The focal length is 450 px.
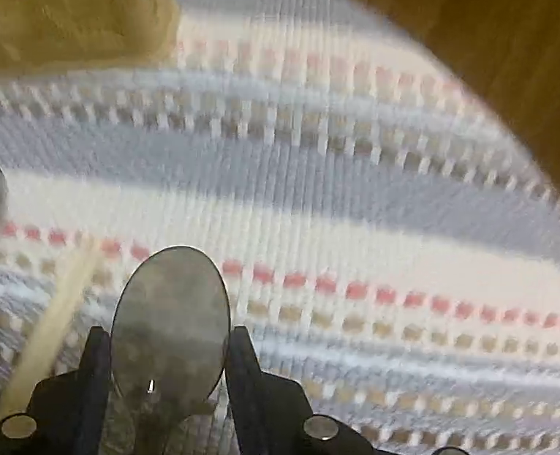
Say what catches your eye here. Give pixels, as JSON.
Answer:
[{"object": "smoky grey spoon", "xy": [171, 323]}]

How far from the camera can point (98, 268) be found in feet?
0.58

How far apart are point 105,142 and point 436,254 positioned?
0.17m

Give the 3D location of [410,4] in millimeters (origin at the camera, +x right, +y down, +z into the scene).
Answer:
(131, -202, 371)

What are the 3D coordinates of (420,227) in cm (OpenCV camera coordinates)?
(6.6, 0.0, 20.2)

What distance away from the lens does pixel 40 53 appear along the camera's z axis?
0.21m

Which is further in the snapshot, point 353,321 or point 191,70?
point 191,70

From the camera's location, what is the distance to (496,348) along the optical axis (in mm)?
183

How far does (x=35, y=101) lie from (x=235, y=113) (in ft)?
0.36

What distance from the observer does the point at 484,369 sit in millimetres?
178

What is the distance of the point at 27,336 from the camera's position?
161 millimetres

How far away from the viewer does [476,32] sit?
381 mm

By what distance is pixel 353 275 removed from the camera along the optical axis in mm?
189

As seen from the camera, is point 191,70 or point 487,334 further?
point 191,70

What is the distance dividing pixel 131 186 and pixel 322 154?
9.0 centimetres

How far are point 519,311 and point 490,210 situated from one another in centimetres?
5.2

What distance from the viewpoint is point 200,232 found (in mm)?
189
